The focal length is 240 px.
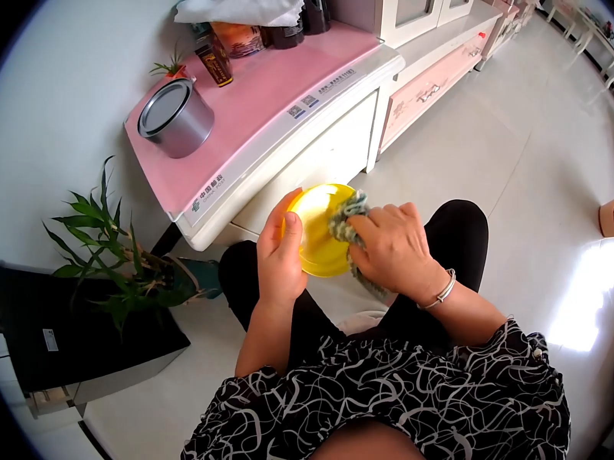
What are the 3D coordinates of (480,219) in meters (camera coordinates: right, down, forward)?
(0.285, -0.018, 0.311)

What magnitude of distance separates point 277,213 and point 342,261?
11.0cm

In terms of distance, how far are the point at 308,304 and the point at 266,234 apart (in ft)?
0.755

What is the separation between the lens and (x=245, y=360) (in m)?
0.292

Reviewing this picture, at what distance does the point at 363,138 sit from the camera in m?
0.502

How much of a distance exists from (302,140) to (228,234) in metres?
0.202

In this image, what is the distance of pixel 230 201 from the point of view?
11.12 inches

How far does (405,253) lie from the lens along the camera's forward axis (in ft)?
0.761

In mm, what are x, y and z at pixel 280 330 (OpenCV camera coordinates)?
(-34, 126, 278)

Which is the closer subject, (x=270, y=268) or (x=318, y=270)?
(x=270, y=268)

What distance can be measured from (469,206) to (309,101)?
0.302m

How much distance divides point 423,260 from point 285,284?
0.151 m

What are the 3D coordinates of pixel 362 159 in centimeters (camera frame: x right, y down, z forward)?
(15.3, -20.0, 62.8)

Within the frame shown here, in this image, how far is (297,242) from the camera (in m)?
0.248

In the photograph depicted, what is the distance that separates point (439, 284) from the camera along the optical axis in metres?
0.221

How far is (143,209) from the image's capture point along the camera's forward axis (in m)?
0.683

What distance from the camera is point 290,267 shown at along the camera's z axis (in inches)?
9.77

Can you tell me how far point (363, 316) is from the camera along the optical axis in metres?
0.527

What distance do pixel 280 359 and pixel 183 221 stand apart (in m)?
0.229
